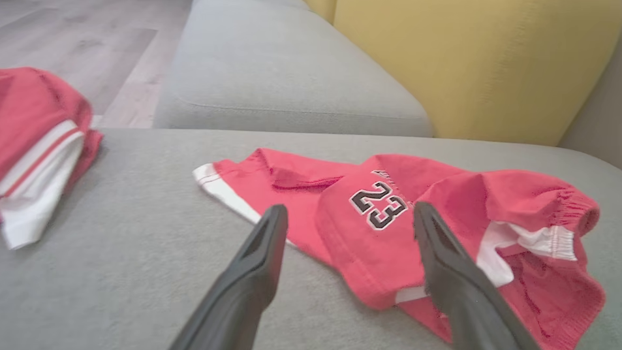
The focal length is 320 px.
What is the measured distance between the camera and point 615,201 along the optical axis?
0.40 meters

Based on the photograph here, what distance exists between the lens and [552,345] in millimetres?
200

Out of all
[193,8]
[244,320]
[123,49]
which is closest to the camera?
[244,320]

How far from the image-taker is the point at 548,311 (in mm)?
212

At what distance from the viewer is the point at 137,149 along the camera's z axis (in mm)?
358

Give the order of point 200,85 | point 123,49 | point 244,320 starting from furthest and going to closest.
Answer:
point 123,49, point 200,85, point 244,320

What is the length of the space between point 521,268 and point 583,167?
0.41 m

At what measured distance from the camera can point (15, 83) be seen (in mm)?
301

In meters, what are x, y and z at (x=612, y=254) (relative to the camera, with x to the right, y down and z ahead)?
(0.323, 0.085, 0.297)

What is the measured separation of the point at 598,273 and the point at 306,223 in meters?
0.29

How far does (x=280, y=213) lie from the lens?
0.10 metres

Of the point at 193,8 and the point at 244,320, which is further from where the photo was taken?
the point at 193,8

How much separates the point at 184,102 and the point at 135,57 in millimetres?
1344

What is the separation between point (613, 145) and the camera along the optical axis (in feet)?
2.06

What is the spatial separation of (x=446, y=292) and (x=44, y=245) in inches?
10.81

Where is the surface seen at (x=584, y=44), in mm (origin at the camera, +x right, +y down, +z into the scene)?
(539, -262, 565)

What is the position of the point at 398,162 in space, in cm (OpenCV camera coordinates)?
(8.0, -1.1, 28.4)

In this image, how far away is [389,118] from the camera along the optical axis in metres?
0.65

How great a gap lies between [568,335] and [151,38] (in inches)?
89.28

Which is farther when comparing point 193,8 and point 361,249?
point 193,8

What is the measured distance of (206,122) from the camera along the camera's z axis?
0.56 metres

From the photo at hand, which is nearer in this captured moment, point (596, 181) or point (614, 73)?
point (596, 181)

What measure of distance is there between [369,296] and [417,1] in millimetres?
874
